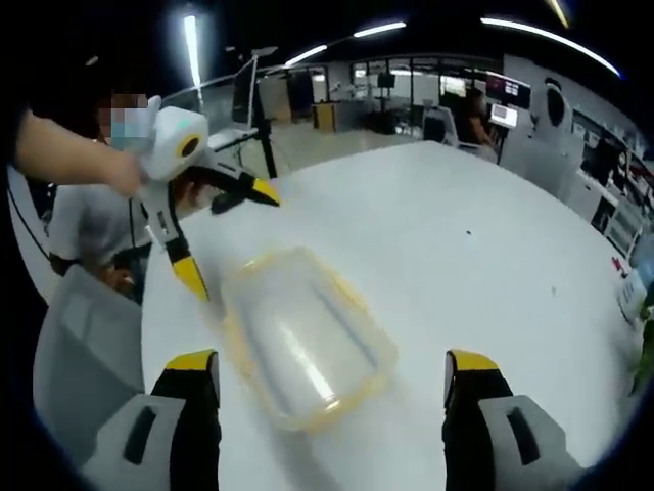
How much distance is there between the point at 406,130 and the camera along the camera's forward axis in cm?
396.1

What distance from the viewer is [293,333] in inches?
9.47

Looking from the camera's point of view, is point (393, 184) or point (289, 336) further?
point (393, 184)

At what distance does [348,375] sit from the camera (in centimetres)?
19.8

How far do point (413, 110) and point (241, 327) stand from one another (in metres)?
4.939

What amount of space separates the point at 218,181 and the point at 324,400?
27.2 centimetres

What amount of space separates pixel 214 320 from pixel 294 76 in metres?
5.340

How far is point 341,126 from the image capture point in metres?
4.122

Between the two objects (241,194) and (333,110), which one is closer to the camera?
(241,194)

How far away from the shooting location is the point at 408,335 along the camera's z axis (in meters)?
0.225

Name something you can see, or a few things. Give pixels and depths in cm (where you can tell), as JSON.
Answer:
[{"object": "container", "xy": [307, 337], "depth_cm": 23.6}, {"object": "seated person", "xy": [96, 220]}]

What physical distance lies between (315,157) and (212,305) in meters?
3.021

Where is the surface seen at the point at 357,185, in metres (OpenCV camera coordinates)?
(0.064, -0.165, 0.515)

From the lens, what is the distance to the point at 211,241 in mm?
397

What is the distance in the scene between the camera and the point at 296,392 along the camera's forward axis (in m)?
0.187

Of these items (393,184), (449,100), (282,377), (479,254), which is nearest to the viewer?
(282,377)

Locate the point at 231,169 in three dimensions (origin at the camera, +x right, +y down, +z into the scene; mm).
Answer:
(-121, -101, 229)

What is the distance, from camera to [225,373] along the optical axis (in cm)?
20.1
